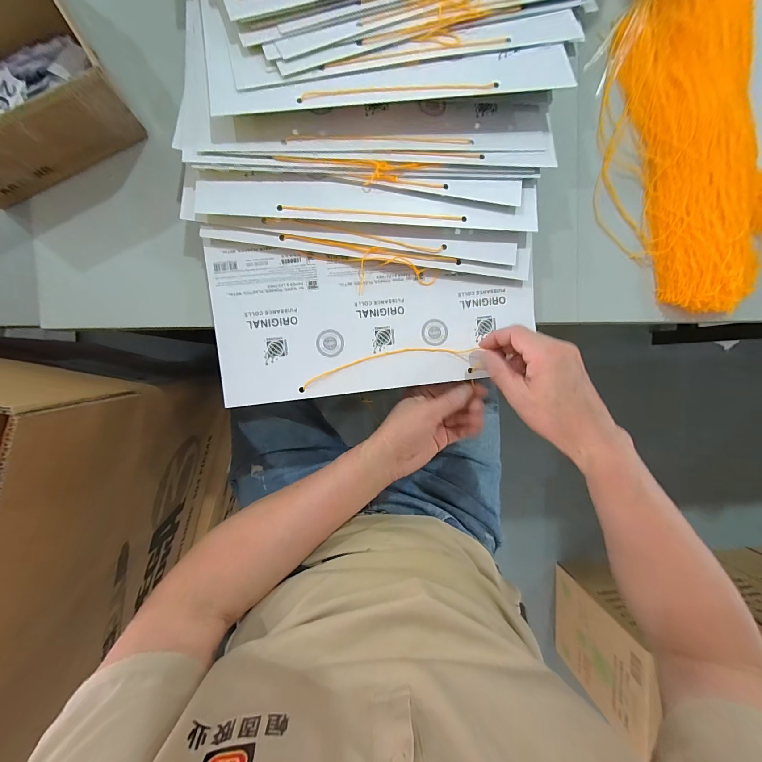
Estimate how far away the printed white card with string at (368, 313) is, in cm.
34.5
